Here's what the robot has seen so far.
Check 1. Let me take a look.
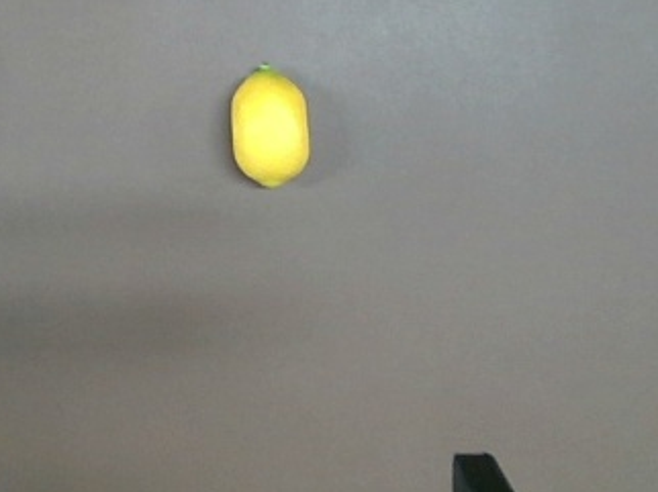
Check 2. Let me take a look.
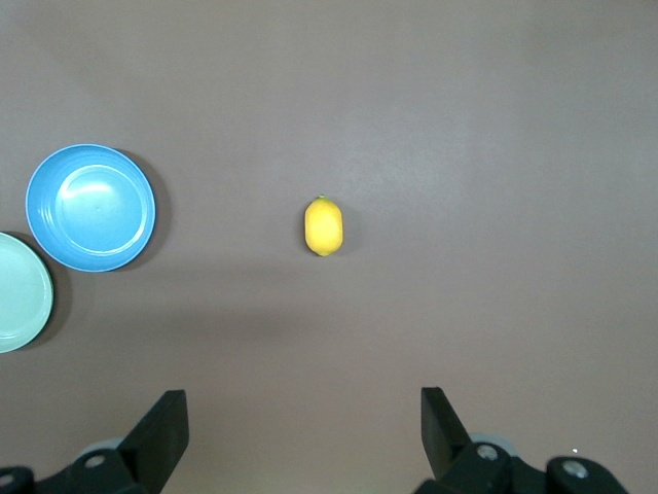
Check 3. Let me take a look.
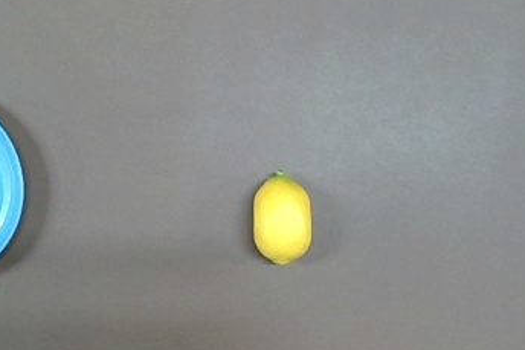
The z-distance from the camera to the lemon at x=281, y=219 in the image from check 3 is 56.7 cm.
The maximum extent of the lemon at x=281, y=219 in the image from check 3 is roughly 9.2 cm.
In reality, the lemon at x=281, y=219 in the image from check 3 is 5.8 cm wide.
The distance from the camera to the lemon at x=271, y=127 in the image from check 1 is 57.4 cm.
